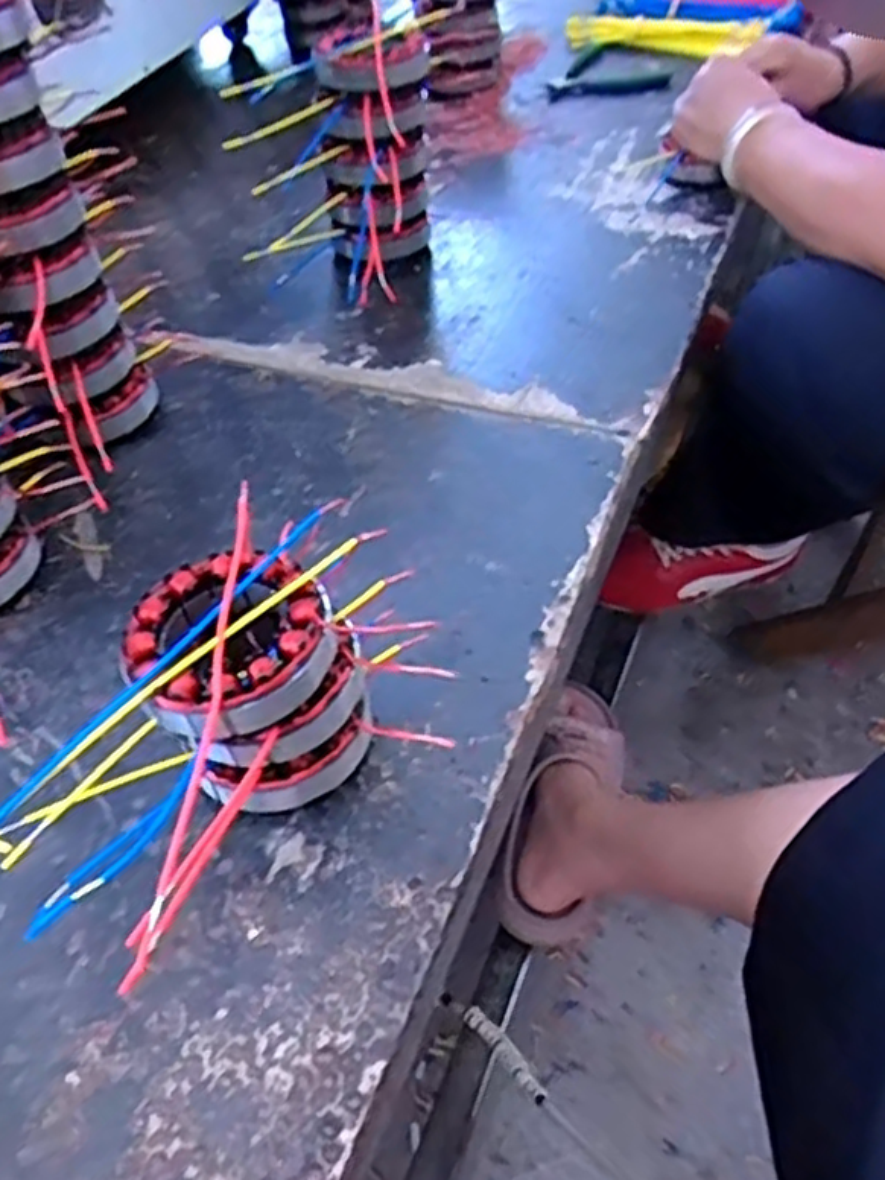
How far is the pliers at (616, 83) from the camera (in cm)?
109.3
